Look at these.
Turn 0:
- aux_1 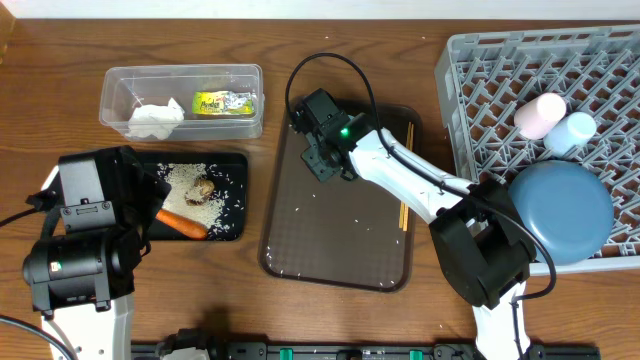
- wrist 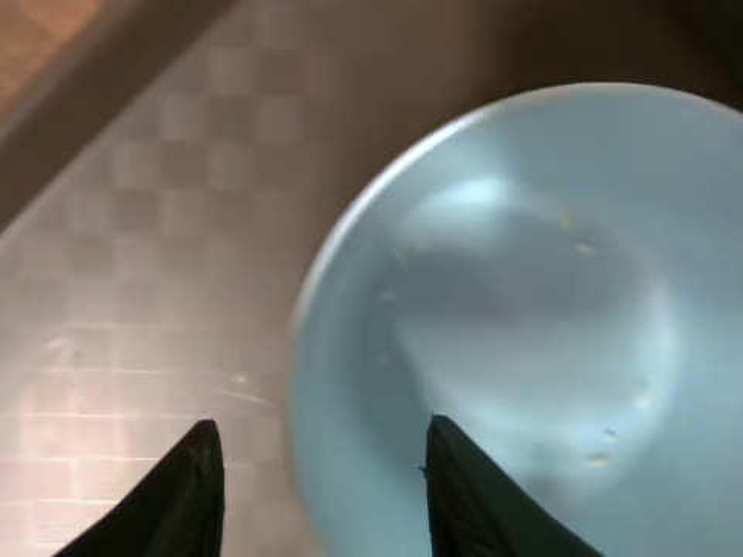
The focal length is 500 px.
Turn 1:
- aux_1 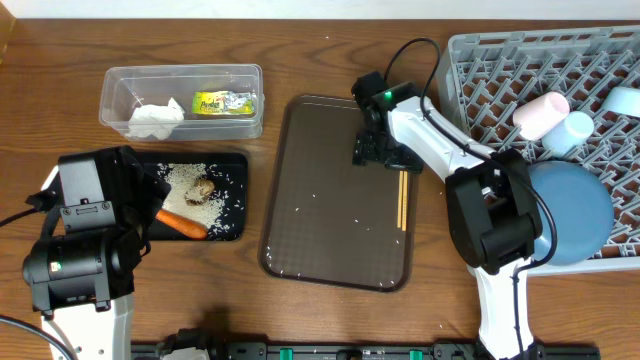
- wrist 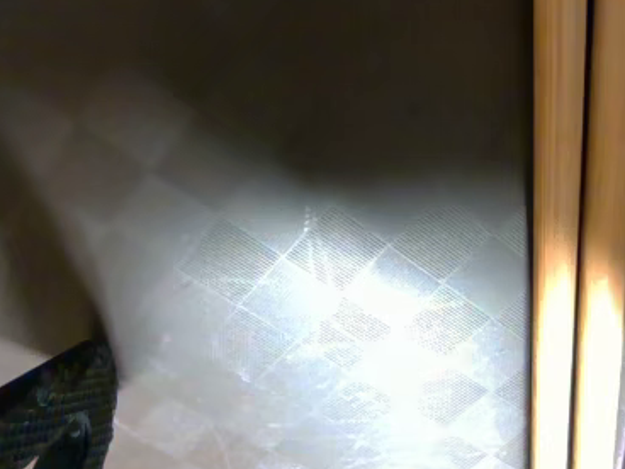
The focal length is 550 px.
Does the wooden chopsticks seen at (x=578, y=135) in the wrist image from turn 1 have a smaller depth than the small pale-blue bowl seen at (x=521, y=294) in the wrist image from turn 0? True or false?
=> True.
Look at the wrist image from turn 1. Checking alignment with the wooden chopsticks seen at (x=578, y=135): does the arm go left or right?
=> Right.
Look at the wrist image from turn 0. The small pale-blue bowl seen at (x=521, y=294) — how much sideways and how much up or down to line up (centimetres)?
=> Right by 5cm, up by 1cm.
